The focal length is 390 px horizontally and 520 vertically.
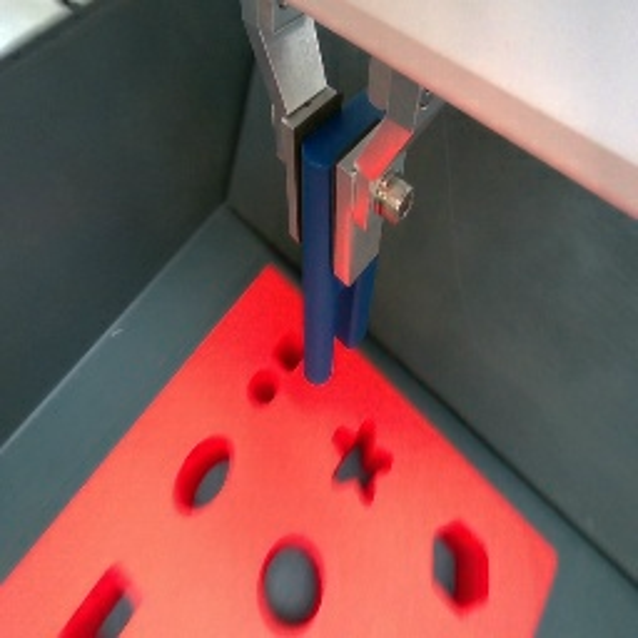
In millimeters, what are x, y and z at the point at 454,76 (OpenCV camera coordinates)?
(27, -34, 72)

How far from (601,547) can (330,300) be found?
0.26 m

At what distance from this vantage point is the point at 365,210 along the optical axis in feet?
0.37

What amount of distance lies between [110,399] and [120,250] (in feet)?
0.28

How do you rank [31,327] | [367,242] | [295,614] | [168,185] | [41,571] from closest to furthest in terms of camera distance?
[367,242] < [41,571] < [295,614] < [31,327] < [168,185]

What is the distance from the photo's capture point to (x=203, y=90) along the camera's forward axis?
30.7cm

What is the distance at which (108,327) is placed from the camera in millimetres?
312

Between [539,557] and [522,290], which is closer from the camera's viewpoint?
[539,557]

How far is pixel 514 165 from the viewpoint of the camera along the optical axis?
9.82 inches

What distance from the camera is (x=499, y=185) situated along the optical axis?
0.840 ft

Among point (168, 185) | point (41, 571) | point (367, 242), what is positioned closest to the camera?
point (367, 242)

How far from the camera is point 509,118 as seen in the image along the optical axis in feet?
0.22

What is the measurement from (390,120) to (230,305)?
24.2cm

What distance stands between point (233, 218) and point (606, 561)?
1.164ft

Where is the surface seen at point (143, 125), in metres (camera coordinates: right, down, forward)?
(-0.121, -0.104, 0.278)

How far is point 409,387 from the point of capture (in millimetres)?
308

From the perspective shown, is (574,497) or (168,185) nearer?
(574,497)

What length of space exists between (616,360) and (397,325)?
0.14 meters

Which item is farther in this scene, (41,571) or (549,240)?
(549,240)

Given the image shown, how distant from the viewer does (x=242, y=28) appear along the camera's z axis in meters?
0.32

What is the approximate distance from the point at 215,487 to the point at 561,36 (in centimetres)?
26.2

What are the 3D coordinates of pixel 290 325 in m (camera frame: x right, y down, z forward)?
(-0.015, 0.003, 0.269)

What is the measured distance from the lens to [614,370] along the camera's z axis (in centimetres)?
24.5
